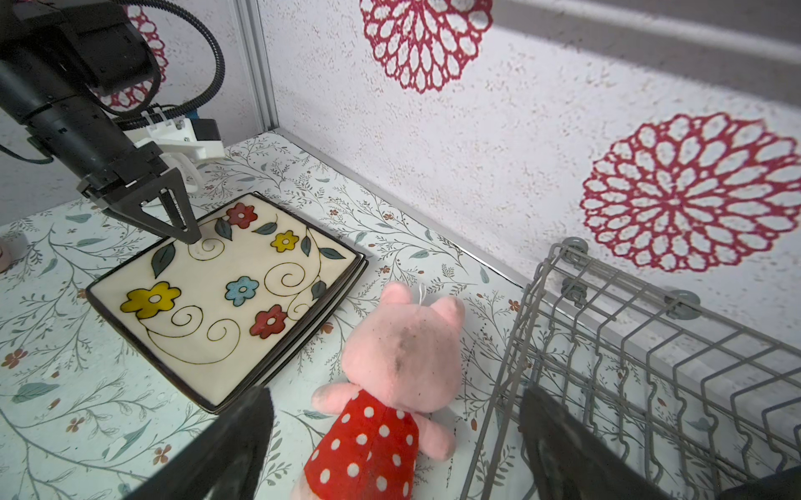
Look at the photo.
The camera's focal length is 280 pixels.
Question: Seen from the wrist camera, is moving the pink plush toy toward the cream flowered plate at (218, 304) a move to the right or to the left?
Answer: left

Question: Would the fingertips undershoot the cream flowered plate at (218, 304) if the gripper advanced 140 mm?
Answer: yes

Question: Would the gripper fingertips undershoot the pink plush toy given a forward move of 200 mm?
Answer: no

